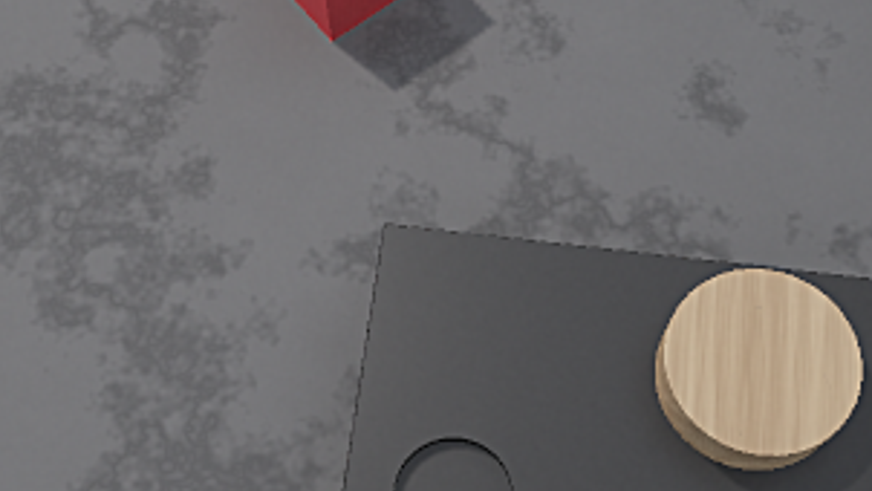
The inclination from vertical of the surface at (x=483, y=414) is 90°.
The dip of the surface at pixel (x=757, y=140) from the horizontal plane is 0°.
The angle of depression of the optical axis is 66°.
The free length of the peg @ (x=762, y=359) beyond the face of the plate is 1.4 centimeters.
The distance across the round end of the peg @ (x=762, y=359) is 4.9 centimeters.
